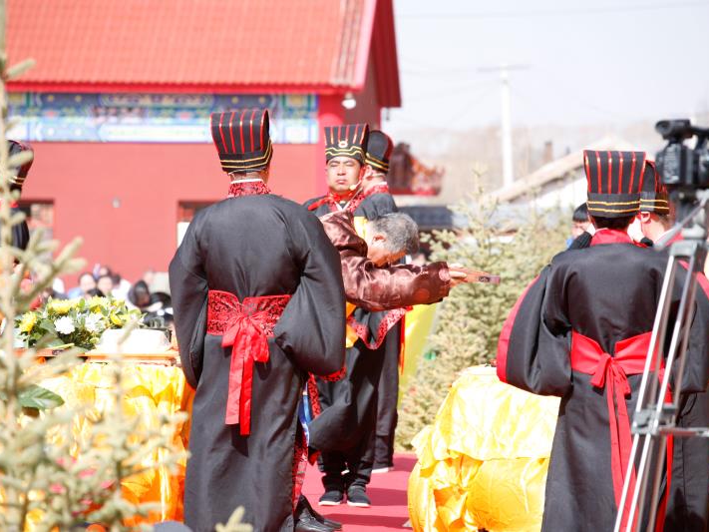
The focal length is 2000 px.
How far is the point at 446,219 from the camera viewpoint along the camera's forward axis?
113 feet

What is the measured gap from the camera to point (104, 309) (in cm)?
939

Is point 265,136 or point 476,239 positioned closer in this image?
point 265,136

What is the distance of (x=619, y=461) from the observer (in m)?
7.25

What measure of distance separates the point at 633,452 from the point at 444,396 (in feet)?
33.3

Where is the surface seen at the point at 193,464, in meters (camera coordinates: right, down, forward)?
(-0.63, 0.78, 7.84)

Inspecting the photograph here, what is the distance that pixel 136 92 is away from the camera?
2998 centimetres

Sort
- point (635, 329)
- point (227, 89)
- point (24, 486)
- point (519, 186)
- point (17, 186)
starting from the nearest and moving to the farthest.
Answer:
point (24, 486), point (635, 329), point (17, 186), point (227, 89), point (519, 186)

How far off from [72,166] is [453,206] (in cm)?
1480

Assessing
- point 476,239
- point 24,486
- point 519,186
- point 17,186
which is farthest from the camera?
point 519,186

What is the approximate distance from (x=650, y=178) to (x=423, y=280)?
1141mm

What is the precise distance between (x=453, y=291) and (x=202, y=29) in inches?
609

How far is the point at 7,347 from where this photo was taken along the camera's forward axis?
3.91m

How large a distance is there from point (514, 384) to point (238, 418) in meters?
1.06

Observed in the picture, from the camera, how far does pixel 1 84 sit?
3.91 m

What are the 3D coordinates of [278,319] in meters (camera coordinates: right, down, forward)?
(-0.30, 0.21, 7.85)

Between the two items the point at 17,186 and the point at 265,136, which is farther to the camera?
the point at 17,186

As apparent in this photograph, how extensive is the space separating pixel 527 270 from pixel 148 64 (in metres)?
14.3

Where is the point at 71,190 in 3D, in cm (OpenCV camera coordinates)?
(-438, -117, 3097)

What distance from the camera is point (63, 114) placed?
99.5 ft

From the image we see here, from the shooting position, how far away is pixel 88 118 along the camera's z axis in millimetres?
30393

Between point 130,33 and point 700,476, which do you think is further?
point 130,33

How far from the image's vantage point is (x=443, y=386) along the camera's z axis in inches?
634
